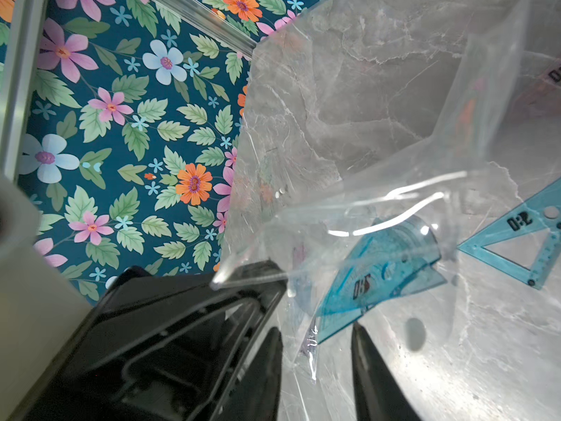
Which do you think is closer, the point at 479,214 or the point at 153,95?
the point at 479,214

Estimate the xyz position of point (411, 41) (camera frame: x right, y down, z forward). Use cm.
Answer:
(17.0, -20.5, 28.1)

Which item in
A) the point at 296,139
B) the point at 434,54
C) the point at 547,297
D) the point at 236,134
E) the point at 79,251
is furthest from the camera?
the point at 236,134

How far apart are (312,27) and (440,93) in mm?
311

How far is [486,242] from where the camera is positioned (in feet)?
0.660

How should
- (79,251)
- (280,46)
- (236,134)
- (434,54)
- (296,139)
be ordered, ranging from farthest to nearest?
(236,134), (79,251), (280,46), (296,139), (434,54)

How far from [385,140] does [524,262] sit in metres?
0.189

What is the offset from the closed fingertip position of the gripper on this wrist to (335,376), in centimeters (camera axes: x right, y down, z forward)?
(6.5, 16.8, 23.2)

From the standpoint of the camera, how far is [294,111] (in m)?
0.464

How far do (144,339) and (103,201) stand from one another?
0.596 meters

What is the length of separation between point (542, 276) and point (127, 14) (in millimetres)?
798

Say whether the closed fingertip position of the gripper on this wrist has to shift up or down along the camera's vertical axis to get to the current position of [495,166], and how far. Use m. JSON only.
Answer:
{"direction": "up", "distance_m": 0.088}

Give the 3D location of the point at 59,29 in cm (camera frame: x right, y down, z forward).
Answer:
(-41.5, -32.0, 49.8)

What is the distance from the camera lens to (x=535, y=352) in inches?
6.68

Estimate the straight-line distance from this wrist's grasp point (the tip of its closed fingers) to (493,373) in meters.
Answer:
0.219

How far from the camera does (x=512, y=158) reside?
0.191 meters

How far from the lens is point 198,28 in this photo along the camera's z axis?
0.623 metres

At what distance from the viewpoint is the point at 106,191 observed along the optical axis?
0.582 meters

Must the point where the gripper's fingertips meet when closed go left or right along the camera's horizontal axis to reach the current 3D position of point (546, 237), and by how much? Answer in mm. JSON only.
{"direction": "right", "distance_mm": 207}

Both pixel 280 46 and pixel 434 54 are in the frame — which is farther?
pixel 280 46

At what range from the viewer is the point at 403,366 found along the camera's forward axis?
0.254 m

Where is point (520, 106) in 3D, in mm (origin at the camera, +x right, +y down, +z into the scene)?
(221, -89, 189)

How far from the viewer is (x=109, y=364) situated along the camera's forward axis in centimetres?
9.8

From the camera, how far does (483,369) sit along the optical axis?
0.643ft

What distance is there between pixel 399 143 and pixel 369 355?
271 millimetres

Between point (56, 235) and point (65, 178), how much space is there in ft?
0.368

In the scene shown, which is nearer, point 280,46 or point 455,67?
point 455,67
